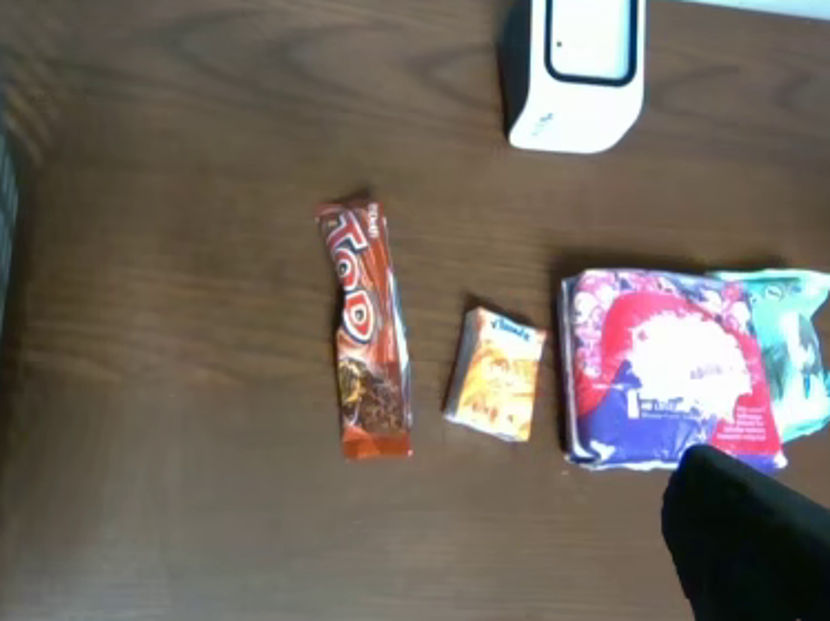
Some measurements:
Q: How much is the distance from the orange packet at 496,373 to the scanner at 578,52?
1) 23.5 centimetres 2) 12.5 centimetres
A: 1
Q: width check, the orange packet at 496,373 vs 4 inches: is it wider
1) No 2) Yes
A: 1
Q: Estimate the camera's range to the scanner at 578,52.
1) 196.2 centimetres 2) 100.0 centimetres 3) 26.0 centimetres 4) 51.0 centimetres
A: 4
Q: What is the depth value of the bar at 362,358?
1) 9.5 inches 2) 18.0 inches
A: 2
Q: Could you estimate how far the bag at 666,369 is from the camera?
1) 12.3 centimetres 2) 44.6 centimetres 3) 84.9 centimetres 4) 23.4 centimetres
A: 2
